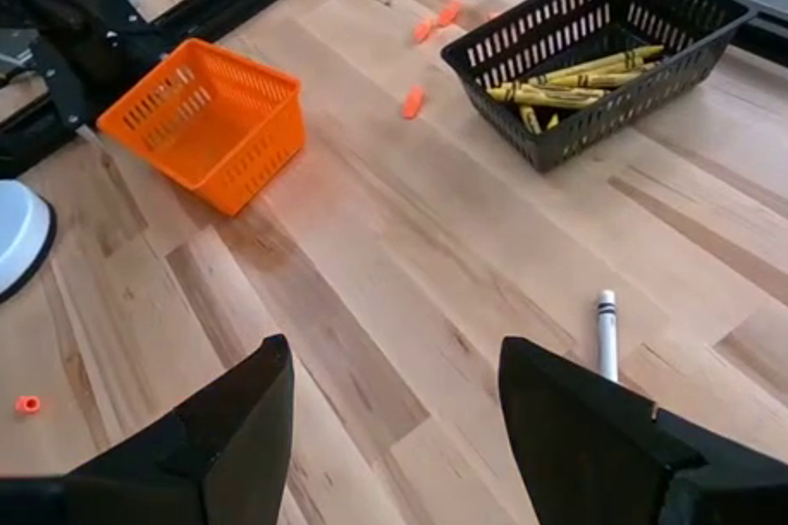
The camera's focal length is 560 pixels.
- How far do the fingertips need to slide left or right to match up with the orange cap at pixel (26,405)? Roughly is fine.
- 24 centimeters left.
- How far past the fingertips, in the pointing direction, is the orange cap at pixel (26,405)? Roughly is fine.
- 24 centimeters.
